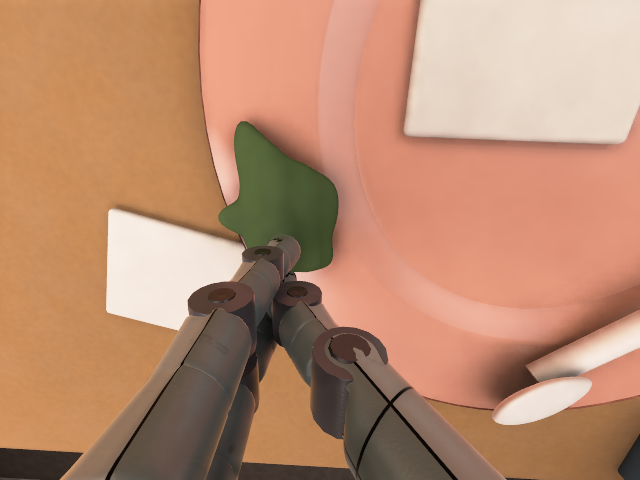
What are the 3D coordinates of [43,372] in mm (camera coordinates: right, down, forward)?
(-253, 121, 252)

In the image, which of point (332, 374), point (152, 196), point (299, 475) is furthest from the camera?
point (299, 475)

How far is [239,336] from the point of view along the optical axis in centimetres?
6.6

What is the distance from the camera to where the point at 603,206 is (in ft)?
0.593

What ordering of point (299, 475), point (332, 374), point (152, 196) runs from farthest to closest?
point (299, 475)
point (152, 196)
point (332, 374)

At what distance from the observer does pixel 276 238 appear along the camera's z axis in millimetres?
128

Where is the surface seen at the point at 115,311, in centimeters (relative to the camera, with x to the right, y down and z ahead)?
(-16.2, 5.7, 21.9)

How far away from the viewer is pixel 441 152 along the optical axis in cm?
17.2

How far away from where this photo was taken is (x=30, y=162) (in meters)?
0.187

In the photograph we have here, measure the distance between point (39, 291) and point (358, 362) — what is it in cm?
28.2

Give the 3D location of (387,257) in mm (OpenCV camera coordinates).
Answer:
(47, 12, 192)

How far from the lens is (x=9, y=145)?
0.183m

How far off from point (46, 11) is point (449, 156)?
0.251 metres

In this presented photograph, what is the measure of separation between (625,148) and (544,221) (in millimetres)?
59

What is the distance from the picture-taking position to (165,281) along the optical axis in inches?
8.18

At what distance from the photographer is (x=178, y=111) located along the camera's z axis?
173 millimetres

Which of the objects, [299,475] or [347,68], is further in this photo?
[299,475]

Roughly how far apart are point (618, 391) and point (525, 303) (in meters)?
0.103

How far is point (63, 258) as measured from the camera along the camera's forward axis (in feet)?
0.693

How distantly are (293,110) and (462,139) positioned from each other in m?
0.104

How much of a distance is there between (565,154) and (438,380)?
0.179 m

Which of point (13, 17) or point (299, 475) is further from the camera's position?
point (299, 475)

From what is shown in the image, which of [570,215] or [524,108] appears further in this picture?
[570,215]
